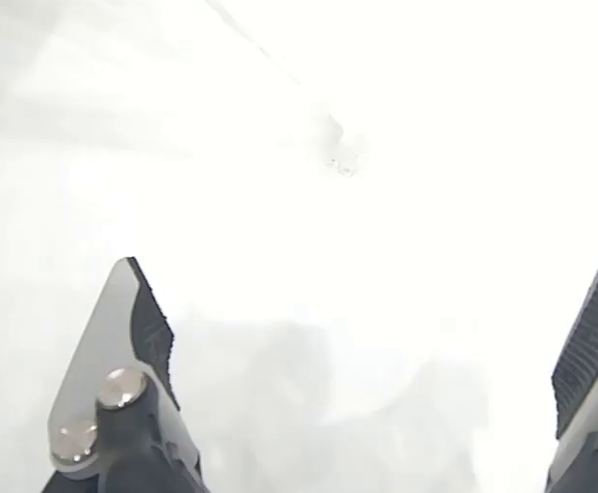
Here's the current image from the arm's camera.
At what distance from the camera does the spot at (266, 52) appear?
Roughly 25.6 cm.

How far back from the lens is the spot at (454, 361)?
Roughly 19.7 cm.

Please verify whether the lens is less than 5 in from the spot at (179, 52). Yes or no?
No.

